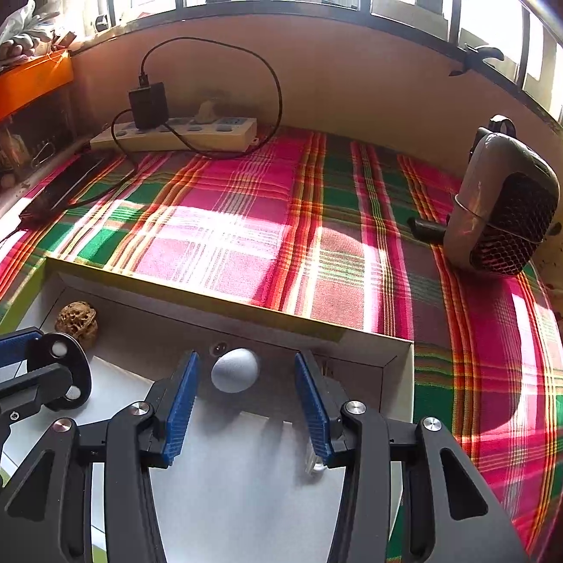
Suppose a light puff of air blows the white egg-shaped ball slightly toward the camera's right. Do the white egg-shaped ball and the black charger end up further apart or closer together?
Further apart
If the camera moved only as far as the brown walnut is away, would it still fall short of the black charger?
Yes
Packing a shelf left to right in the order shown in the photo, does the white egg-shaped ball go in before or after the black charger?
After
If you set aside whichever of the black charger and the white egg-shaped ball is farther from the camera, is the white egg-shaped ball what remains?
Yes
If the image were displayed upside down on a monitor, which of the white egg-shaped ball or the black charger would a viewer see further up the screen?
The white egg-shaped ball
